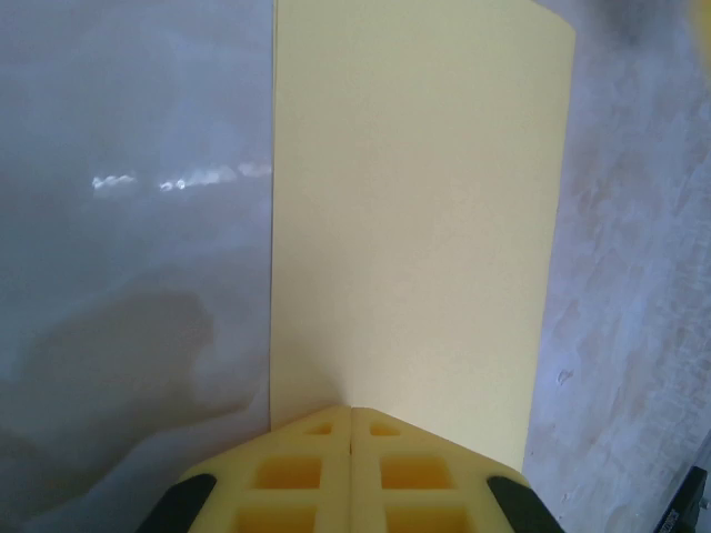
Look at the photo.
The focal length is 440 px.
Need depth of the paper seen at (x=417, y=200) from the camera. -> 3.8in
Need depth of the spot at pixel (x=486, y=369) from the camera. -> 5.1in
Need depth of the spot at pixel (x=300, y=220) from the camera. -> 3.0in
